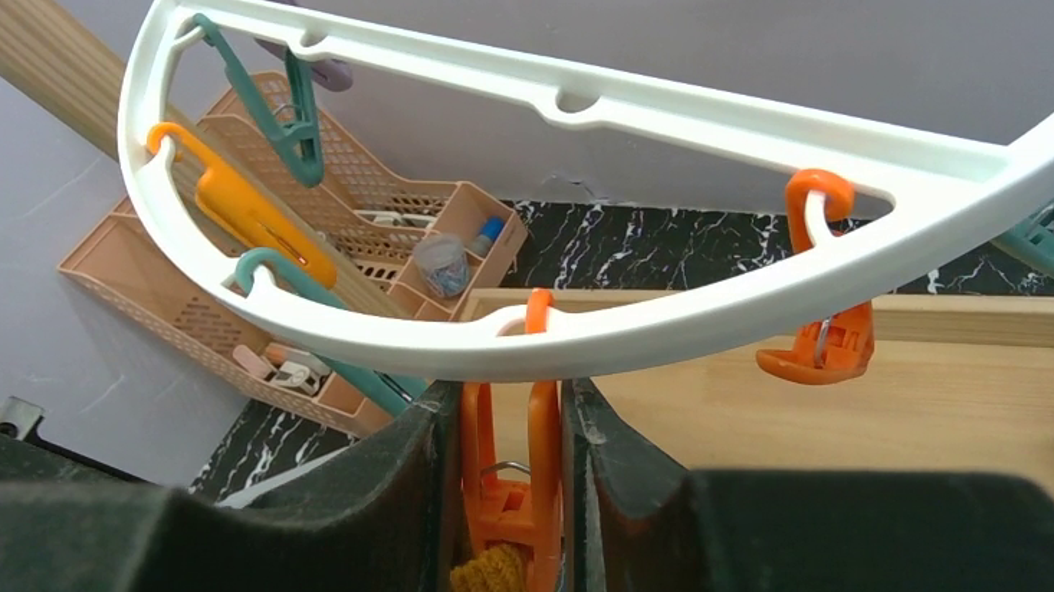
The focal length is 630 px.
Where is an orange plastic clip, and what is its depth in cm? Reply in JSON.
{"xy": [236, 207], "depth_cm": 20.1}
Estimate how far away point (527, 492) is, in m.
0.140
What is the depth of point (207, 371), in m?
0.820
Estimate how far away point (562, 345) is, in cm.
11.2
